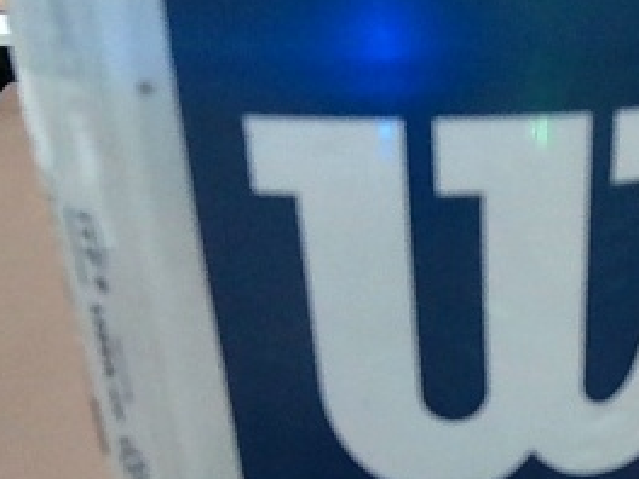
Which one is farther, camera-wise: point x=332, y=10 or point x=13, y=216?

Of point x=332, y=10 and point x=13, y=216, the one farther from the camera is point x=13, y=216.

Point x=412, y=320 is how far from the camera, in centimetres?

By my estimate, point x=412, y=320 is 7.5 centimetres from the camera.

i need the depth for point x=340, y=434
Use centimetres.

Seen from the camera, point x=340, y=434 lies at a depth of 7.8 centimetres.

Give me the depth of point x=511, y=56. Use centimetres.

The range from the camera to point x=511, y=56 is 7.0 centimetres.

